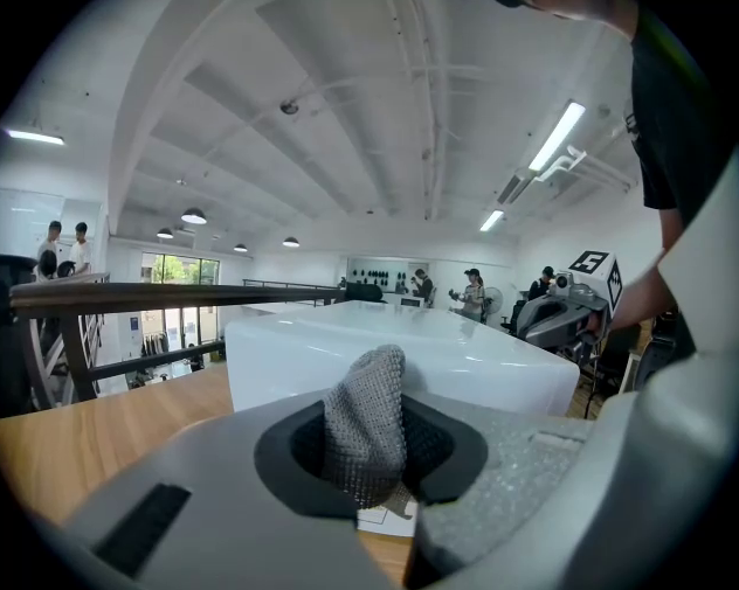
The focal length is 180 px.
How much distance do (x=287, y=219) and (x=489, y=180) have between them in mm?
6668

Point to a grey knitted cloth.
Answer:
[364, 422]

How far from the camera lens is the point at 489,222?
3550 millimetres

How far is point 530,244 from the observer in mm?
3933

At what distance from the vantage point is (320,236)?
626.5cm

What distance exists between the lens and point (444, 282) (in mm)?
5385

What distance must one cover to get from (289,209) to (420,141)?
4.833 meters

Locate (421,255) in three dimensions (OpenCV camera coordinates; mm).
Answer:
(1684, -1290, 5521)

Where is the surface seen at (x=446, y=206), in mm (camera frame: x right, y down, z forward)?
(2146, -2493, 4425)

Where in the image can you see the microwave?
(439, 362)

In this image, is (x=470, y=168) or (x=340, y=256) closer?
(x=470, y=168)

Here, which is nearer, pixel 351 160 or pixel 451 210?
pixel 351 160

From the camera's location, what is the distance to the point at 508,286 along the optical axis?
15.551 feet

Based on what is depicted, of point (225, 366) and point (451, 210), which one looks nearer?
point (225, 366)

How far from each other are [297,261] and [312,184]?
10.061ft

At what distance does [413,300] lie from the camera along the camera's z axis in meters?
2.236

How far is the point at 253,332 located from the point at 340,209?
6358 mm

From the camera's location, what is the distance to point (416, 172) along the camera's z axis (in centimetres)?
339.9

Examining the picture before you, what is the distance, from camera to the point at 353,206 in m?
5.660
